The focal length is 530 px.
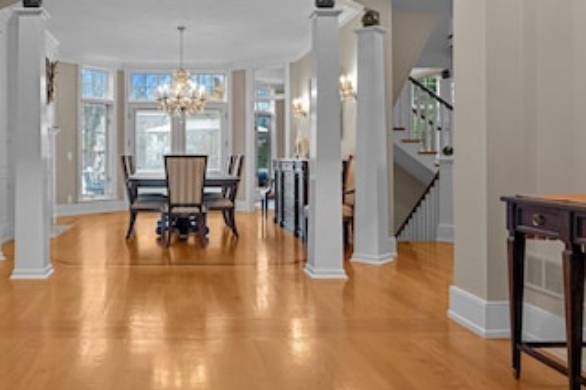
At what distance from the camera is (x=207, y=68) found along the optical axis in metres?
9.88

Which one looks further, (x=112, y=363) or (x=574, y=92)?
(x=574, y=92)

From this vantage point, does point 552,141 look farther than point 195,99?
No

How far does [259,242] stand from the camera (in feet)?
21.2

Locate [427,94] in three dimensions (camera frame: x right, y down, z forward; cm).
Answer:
(182, -145, 806)

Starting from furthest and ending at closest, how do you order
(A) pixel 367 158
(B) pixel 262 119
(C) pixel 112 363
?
1. (B) pixel 262 119
2. (A) pixel 367 158
3. (C) pixel 112 363

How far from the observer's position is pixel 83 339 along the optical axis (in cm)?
279

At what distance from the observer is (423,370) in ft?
8.92

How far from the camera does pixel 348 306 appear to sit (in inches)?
151

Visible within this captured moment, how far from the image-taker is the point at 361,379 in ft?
8.35

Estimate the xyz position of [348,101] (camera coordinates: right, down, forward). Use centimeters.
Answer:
(67, -124, 724)

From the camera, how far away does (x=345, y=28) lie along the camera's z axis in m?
6.76

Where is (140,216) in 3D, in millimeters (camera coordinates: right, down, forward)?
(-2755, 396, 9132)

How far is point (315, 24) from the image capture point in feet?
16.0

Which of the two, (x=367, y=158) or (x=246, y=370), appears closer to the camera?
(x=246, y=370)

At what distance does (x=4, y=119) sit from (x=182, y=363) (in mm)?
4636

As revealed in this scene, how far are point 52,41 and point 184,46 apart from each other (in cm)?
210

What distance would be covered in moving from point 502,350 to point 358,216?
2.54 meters

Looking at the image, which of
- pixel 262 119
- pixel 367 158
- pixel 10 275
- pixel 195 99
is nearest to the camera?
pixel 10 275

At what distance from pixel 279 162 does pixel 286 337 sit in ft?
16.6

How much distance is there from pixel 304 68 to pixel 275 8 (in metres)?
2.75

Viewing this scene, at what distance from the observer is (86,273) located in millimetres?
4451

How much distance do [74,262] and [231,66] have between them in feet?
19.4
